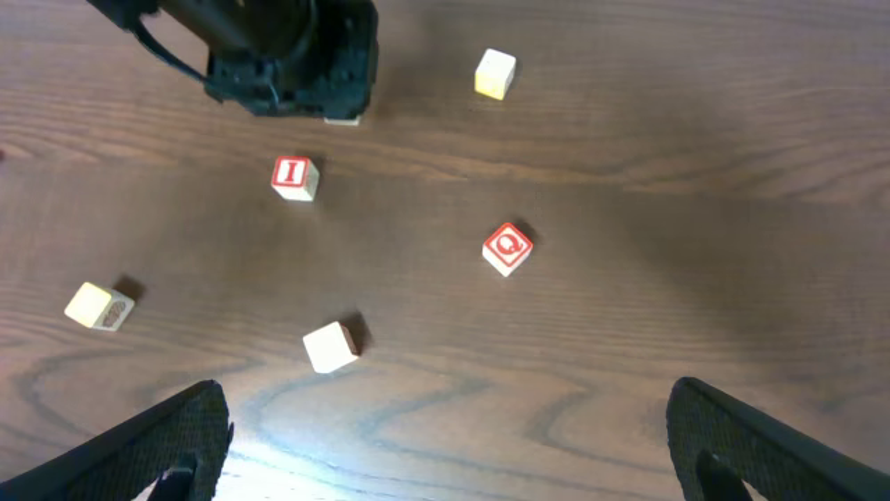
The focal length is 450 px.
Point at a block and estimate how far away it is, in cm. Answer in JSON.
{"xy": [508, 245], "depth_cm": 37.3}
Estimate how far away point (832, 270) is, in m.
0.381
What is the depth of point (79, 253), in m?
0.425
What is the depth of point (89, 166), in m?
0.453
